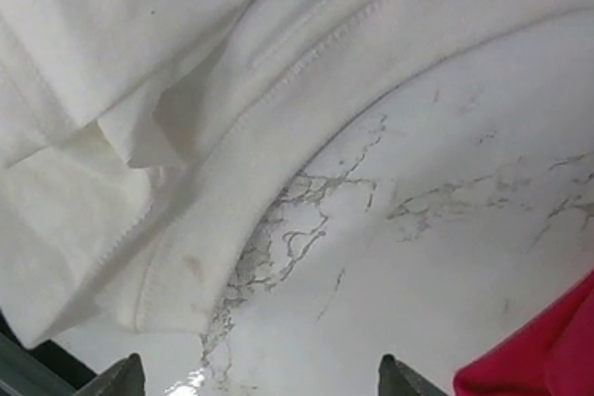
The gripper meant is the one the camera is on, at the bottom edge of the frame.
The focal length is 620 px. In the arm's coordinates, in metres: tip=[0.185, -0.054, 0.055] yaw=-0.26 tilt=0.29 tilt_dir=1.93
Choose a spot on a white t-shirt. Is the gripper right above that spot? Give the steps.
White t-shirt: pixel (102, 86)
Going straight down, the gripper lands at: (287, 267)
Gap right in the image ≈ -0.040 m
Gap up in the image ≈ 0.061 m
Image right, in the arm's axes = (cos(yaw), sin(yaw)) = (cos(-0.26), sin(-0.26)) = (0.966, -0.257)
Image up, in the arm's axes = (-sin(yaw), cos(yaw)) = (0.257, 0.966)
Move = gap right × image right + gap up × image up = -0.040 × (0.966, -0.257) + 0.061 × (0.257, 0.966) = (-0.023, 0.069) m
Target = tip + move = (0.185, -0.054) + (-0.023, 0.069) = (0.162, 0.015) m
Length of the move = √((-0.023)² + 0.069²) = 0.073 m
Lined up (within 0.02 m)? 0.073 ≥ 0.02, so no
